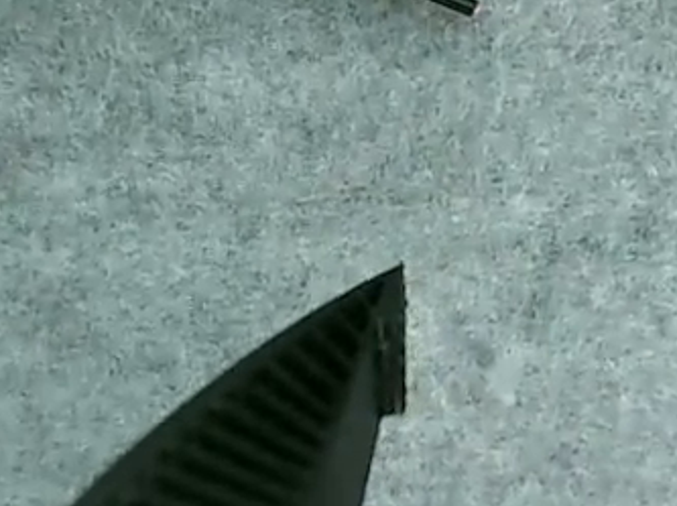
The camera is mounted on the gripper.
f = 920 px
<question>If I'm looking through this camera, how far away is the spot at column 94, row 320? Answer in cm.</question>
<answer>21.2 cm</answer>
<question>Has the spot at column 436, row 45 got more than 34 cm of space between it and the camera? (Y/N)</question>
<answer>N</answer>
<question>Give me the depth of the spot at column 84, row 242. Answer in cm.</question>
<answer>20.5 cm</answer>
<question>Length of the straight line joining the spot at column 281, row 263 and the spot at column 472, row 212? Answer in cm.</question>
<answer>4.2 cm</answer>
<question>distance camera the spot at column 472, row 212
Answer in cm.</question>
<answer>18.5 cm</answer>
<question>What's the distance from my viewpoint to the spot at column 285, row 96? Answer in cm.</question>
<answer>18.4 cm</answer>
